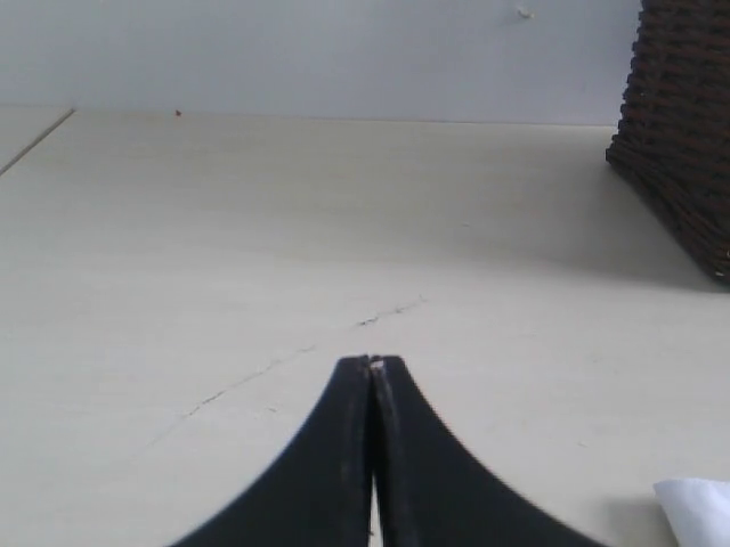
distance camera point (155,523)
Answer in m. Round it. about 0.26 m
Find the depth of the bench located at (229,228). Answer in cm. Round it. about 46 cm
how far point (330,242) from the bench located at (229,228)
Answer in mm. about 85 mm
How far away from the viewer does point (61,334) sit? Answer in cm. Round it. about 35 cm
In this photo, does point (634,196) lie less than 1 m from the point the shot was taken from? yes
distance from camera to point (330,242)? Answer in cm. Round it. about 44 cm
